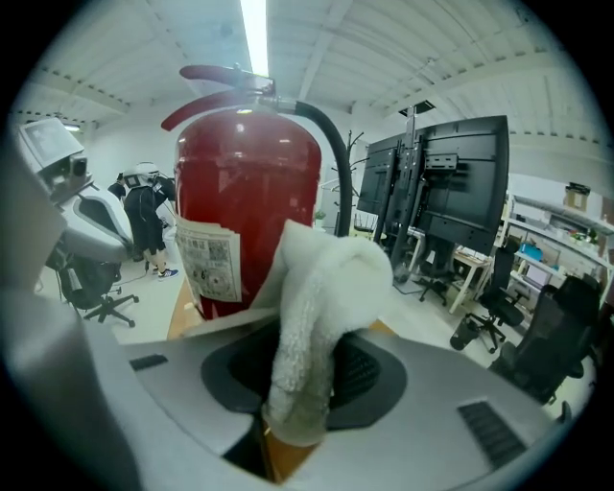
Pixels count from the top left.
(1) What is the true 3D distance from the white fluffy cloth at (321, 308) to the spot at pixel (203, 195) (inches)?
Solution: Roughly 3.9 inches.
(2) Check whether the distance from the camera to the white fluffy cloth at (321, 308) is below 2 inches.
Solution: No.
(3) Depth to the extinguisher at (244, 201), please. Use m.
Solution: Roughly 0.088 metres.
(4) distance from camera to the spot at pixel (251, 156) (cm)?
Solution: Roughly 7.8 centimetres.
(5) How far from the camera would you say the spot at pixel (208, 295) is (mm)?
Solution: Roughly 92 millimetres.
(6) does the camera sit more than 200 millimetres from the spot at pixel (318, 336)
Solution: No.
